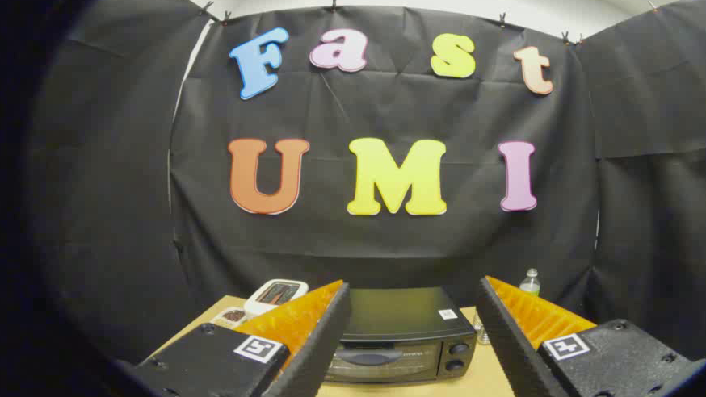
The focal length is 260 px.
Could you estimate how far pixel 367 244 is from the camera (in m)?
0.886

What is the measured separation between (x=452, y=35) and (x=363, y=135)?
2.303 ft

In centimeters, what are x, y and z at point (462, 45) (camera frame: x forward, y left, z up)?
(88.0, -44.1, 78.0)

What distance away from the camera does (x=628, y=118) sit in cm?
54.9

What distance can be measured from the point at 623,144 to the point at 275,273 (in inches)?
60.08

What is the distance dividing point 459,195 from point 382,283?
1.490 ft

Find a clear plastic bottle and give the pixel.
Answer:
(531,282)

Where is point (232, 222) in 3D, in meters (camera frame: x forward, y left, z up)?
(0.878, 0.450, -0.105)

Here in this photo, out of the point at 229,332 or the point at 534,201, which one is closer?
the point at 229,332

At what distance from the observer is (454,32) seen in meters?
0.885

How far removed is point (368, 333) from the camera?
40.7 centimetres

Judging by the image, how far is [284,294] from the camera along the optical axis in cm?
61.6

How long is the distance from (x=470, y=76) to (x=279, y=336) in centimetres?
113.5

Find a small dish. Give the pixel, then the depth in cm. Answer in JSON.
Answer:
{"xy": [232, 315], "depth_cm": 64.7}

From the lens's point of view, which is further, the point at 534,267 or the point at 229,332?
the point at 534,267

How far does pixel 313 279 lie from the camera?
2.890ft

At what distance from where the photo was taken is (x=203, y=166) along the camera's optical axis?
0.880 m

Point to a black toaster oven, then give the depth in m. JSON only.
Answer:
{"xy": [397, 340], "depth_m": 0.380}

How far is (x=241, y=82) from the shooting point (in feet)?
3.036
